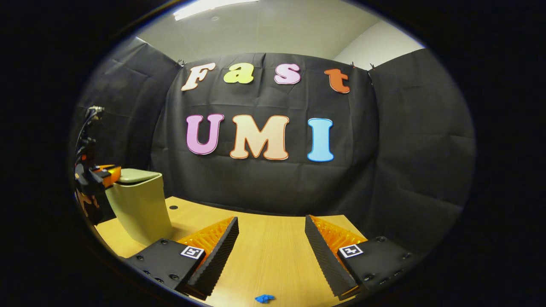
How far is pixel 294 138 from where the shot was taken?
31.64 inches

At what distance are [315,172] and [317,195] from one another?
16.8 centimetres

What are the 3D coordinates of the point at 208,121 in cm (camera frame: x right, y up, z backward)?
(-40.2, 34.5, -82.5)

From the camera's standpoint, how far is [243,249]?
0.420 m

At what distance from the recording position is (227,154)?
832 mm

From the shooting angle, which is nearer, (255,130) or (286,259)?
(286,259)

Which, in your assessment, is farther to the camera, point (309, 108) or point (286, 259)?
point (309, 108)

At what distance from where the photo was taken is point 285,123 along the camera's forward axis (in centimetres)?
80.7

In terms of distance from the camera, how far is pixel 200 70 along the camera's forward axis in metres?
0.850

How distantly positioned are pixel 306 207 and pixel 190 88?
4.482 feet

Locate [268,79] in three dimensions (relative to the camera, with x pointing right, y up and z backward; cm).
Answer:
(-0.4, 70.7, -82.0)

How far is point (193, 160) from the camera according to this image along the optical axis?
83.3 centimetres

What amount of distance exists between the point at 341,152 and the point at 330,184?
0.770ft

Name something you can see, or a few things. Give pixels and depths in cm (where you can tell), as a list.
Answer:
- small blue scrap (264, 299)
- pale green garbage bin (138, 209)
- wooden table (273, 251): 42.3 cm

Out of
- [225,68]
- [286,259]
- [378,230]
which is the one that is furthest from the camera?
[225,68]

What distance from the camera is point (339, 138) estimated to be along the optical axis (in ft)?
2.583

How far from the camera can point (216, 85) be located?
2.719 feet

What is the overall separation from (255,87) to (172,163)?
33.94 inches
